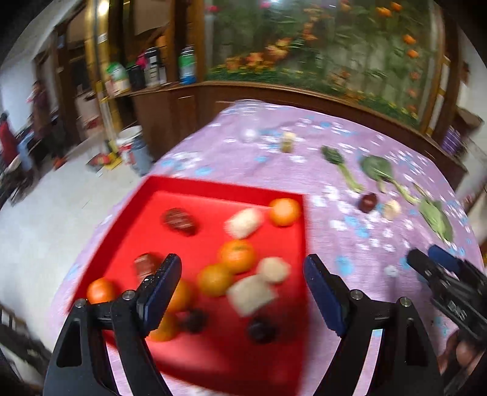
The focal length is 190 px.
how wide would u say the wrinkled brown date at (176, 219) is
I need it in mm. 25 mm
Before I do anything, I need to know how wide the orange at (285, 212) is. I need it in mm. 39 mm
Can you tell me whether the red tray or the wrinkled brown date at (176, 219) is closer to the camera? the red tray
